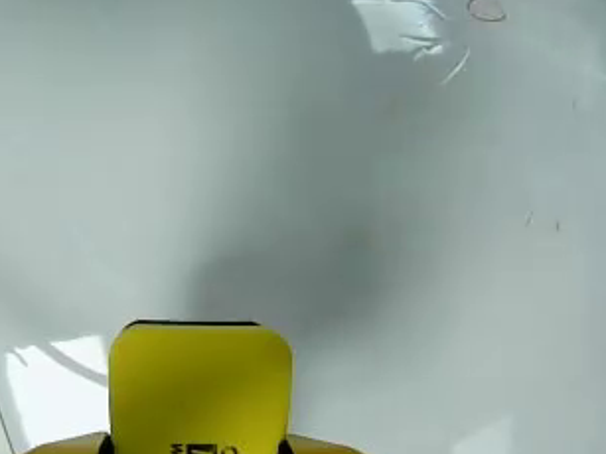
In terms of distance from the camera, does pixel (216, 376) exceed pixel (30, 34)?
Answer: nope
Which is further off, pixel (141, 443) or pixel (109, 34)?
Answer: Between pixel (109, 34) and pixel (141, 443), the one that lies farther from the camera is pixel (109, 34).
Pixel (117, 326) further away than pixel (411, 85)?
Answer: nope
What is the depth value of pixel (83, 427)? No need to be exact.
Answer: From the look of it, pixel (83, 427) is 162 mm from the camera.
